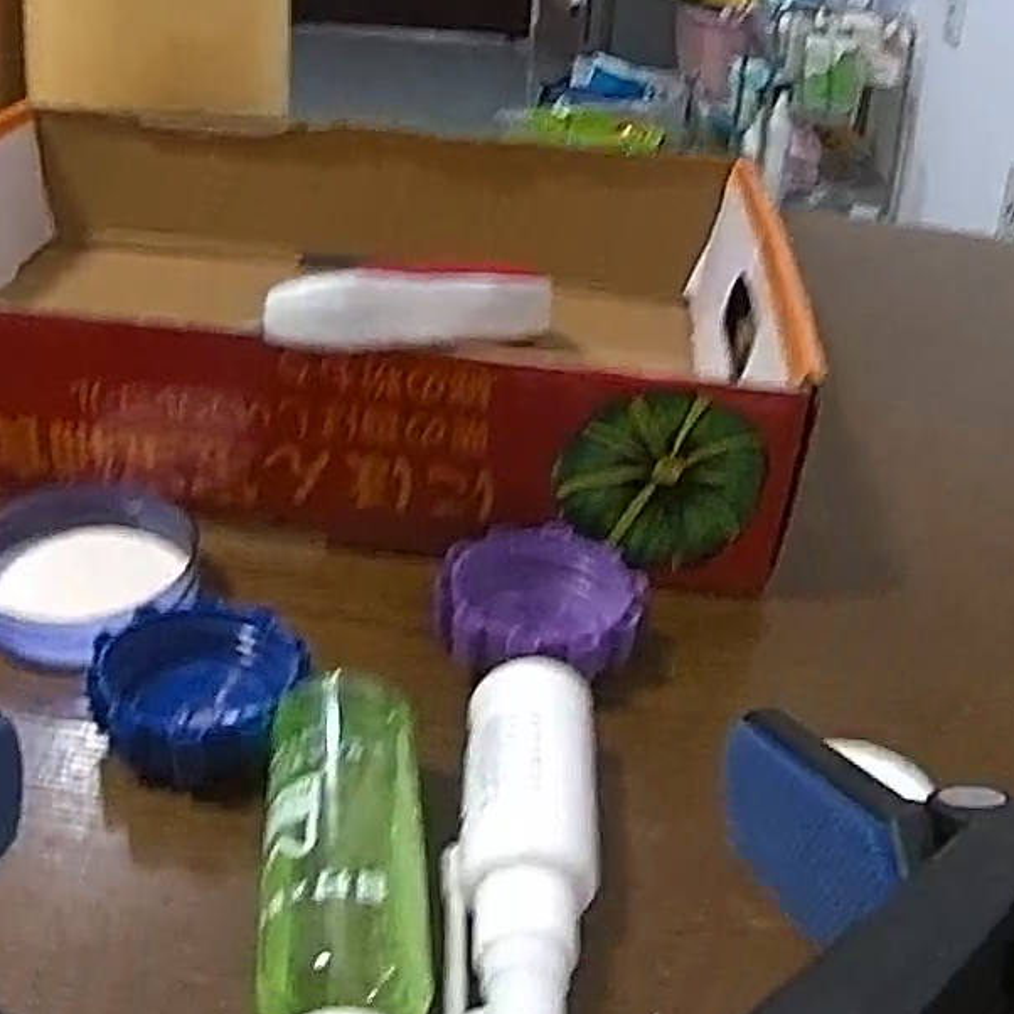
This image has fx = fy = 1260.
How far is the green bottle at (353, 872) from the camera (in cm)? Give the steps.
Real size ≈ 3.1 cm
Edge pixels: (263, 872), (426, 872)
Size in pixels = 426 − 263 = 163 px
Distance from the camera = focal length × real size / size in pixels = 1260 × 3.1 / 163 = 24.0 cm
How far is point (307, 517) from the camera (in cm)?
36.6
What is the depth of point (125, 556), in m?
0.355
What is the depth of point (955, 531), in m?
0.391
